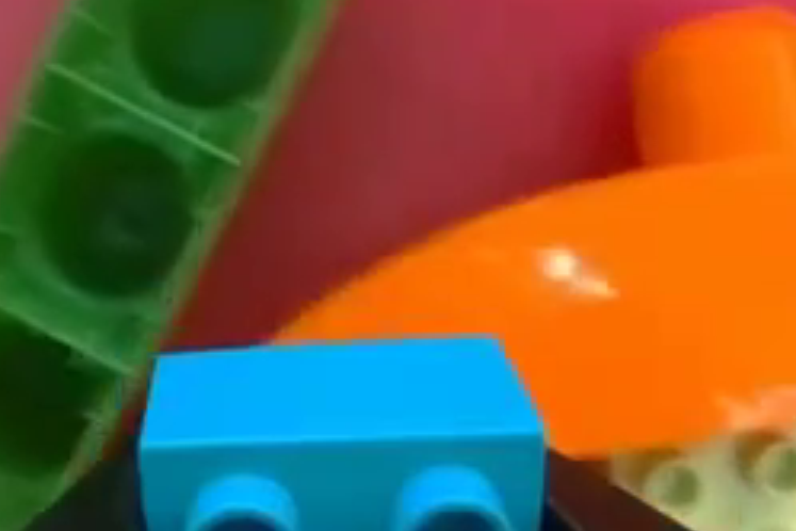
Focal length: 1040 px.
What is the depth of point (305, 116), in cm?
17.6
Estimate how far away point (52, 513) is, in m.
0.085
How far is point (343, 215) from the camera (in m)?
0.177
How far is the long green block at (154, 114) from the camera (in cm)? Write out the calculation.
Real size: about 3.3 cm
Edges: (40, 58), (255, 165)
Apparent size = sqrt((255 - 40)^2 + (165 - 58)^2) = 240 px
Distance from the camera = focal length * real size / apparent size = 1040 * 3.3 / 240 = 14.3 cm
